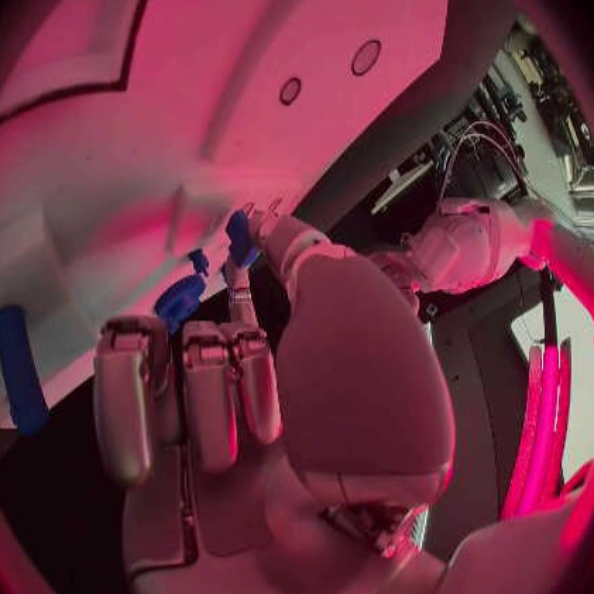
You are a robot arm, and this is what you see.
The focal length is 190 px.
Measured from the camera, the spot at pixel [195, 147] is 0.070 meters away.
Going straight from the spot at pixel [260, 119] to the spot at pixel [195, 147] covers 0.033 meters.
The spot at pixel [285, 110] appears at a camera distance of 0.081 meters.
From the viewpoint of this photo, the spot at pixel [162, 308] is 0.161 meters away.
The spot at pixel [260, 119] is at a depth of 0.076 meters.
